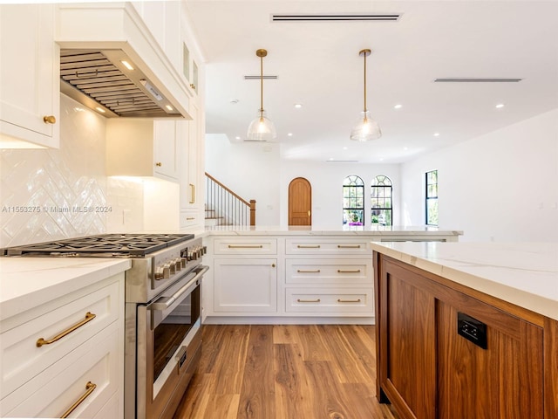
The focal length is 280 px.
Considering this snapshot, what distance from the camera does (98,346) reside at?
0.90 meters

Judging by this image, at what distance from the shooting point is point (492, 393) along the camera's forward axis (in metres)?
0.78

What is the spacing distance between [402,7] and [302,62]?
3.68ft

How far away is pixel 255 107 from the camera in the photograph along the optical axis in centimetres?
450

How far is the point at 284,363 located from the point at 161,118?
6.20 ft

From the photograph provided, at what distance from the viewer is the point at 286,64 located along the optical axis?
3.10 m

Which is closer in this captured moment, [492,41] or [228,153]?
[492,41]

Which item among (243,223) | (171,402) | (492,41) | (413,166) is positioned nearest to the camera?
(171,402)

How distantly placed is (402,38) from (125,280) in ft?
9.89

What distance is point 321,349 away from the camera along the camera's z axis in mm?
2203

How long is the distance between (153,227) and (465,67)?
3770 mm

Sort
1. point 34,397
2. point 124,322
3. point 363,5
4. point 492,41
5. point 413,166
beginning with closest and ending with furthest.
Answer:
point 34,397 < point 124,322 < point 363,5 < point 492,41 < point 413,166

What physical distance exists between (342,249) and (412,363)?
1469 millimetres

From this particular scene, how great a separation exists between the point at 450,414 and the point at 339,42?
2.88m

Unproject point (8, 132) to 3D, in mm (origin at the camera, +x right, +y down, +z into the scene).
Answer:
(-794, -226, 812)

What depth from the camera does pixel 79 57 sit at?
1.16 meters

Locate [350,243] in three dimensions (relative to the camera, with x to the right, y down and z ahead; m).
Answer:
(0.68, 0.33, 2.64)

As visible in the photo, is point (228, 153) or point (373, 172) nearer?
point (228, 153)

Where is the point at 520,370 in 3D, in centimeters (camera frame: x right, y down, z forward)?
(60, 40, 69)

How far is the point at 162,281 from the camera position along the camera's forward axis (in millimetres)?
1198

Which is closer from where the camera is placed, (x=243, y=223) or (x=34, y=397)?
(x=34, y=397)

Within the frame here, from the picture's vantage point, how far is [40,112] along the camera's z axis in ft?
3.06

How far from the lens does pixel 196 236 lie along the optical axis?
1.98 metres
